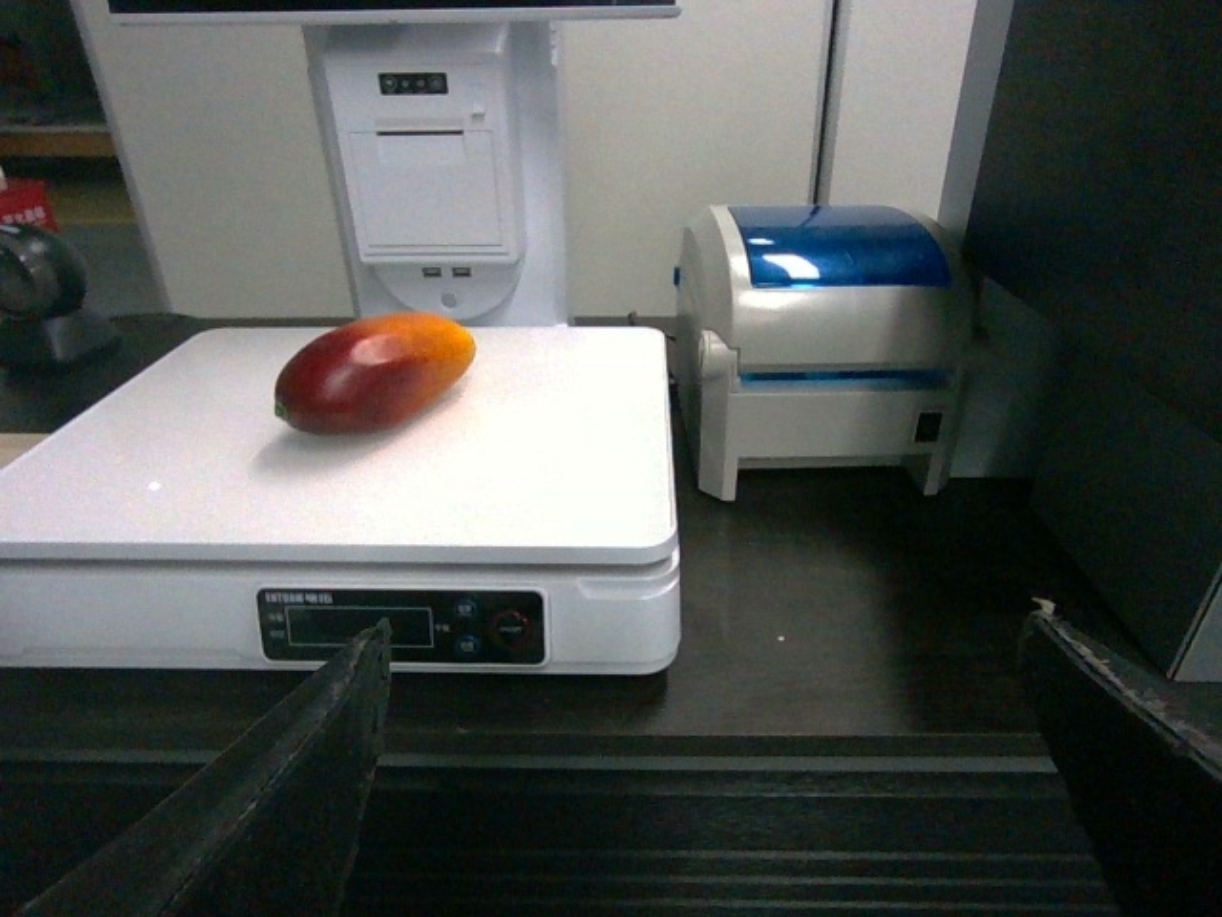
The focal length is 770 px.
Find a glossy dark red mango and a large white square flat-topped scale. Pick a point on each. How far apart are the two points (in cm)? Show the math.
Glossy dark red mango: at (375, 371), depth ≈ 40.4 cm
Large white square flat-topped scale: at (548, 553), depth ≈ 34.2 cm
Gap across the image ≈ 13.2 cm
Depth gap = 40.4 − 34.2 = 6.2 cm
Total distance = √(gap across the image² + depth gap²) = √(13.2² + 6.2²) = 14.6 cm
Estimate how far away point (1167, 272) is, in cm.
29.9
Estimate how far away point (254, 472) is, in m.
0.397
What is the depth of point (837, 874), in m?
0.400
